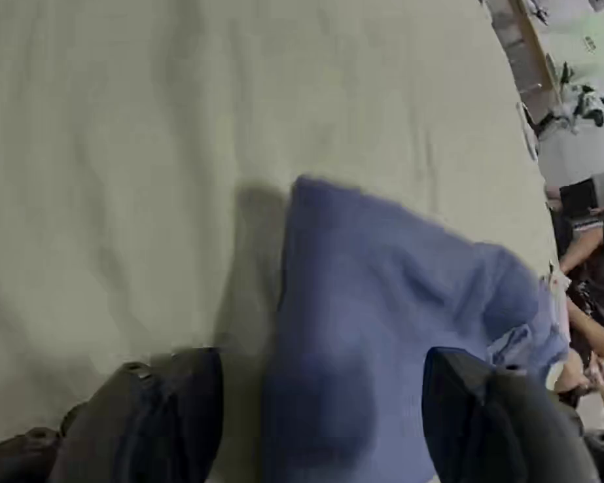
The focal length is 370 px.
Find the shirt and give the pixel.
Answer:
[341,335]

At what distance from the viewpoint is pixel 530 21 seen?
1.484 meters

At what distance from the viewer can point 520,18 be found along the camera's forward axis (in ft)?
4.928

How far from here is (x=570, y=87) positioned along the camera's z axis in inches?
130.62

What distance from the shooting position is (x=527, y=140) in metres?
0.892

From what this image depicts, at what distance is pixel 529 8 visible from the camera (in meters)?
3.297

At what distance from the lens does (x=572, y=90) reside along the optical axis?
10.746 ft

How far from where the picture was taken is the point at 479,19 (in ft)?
2.718

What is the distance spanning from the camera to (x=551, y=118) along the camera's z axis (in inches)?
139.16
